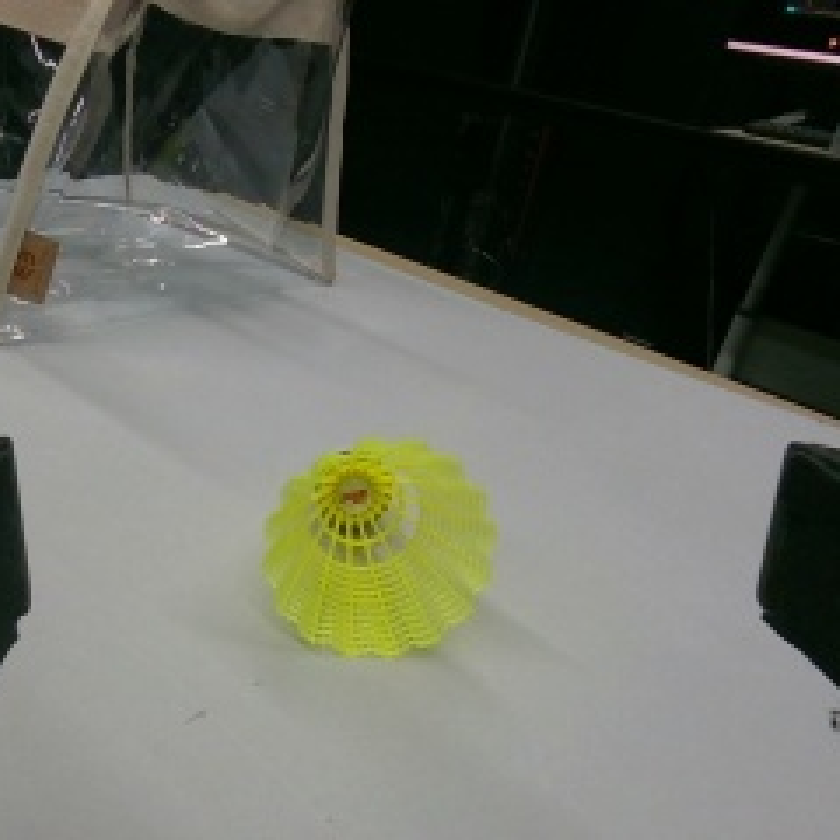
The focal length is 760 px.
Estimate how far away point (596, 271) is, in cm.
185.5
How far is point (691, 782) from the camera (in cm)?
19.6
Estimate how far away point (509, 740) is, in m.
0.20
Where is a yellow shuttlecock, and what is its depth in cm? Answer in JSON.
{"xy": [383, 533], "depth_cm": 25.1}
